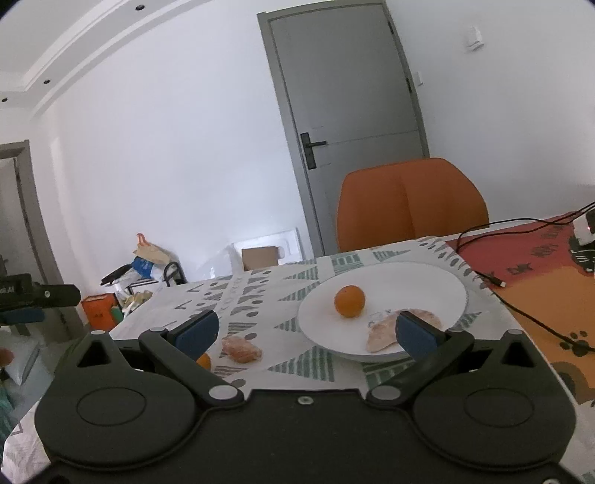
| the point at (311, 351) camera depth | 31.0 cm |
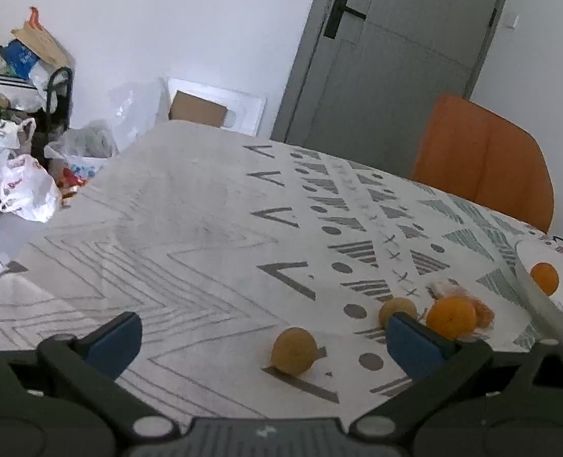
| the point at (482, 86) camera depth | 157.0 cm |
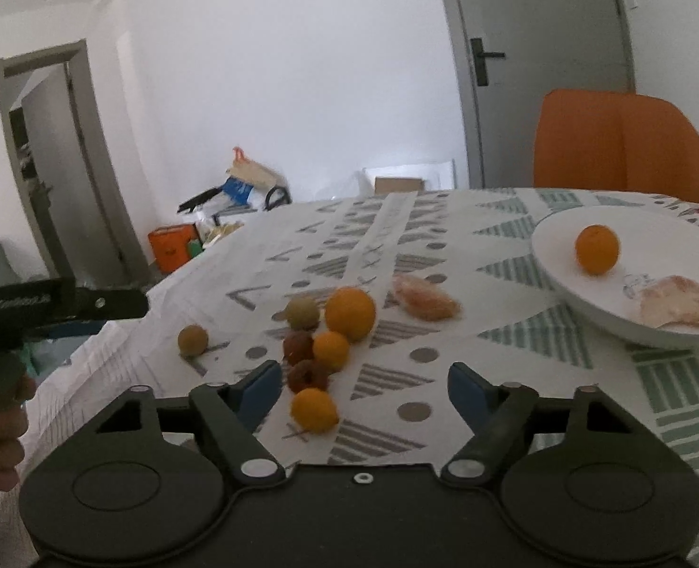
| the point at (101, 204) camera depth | 220.3 cm |
